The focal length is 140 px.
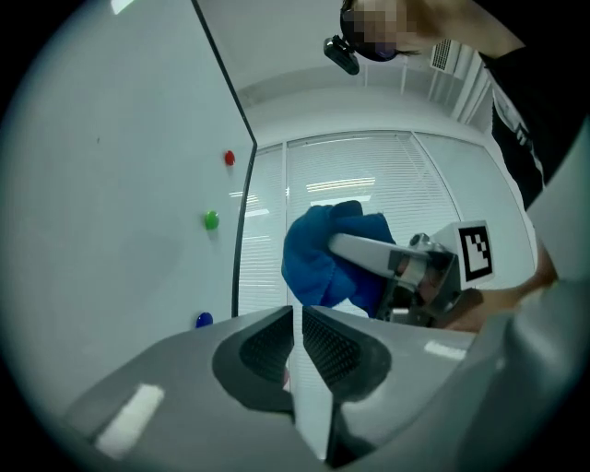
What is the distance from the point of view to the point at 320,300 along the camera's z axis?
128mm

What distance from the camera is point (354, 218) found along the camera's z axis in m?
0.126

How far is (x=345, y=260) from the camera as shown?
13.2 cm

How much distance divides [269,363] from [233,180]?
0.297 meters

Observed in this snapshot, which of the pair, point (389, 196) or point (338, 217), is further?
point (389, 196)

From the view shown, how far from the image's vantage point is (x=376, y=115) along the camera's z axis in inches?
36.22

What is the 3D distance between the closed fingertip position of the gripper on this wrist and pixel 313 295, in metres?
0.022

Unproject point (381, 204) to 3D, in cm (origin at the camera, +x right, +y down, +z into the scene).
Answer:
(47.2, -17.4, 70.2)

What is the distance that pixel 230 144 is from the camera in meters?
0.244

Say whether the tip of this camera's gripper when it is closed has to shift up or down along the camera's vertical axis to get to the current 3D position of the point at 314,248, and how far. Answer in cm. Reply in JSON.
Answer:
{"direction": "up", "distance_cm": 4.0}

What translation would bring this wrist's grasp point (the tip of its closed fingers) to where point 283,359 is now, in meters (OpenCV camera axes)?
(-0.019, 0.045, -0.022)

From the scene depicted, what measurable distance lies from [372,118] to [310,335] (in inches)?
60.12

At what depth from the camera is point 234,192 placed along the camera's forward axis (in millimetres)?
267

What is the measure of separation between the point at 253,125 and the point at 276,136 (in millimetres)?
469

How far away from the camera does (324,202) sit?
786mm

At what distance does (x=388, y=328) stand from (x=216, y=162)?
0.297 m

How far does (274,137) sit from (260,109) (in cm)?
81.1

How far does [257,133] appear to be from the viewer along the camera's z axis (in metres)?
1.149

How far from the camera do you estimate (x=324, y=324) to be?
7.4 centimetres

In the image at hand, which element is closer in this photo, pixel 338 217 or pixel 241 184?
pixel 338 217

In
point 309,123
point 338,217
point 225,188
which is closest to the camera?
point 338,217

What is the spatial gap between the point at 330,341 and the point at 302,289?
6.6 cm

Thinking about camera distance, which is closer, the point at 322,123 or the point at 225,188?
the point at 225,188

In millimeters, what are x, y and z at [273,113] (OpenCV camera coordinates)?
(-262, -1346, 1242)

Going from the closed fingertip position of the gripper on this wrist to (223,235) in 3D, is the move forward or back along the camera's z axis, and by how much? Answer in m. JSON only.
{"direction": "forward", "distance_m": 0.119}

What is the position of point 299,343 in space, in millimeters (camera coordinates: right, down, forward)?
(10, 513, 562)

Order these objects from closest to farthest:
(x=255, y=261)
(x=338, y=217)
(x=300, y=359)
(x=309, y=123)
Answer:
(x=338, y=217), (x=300, y=359), (x=255, y=261), (x=309, y=123)
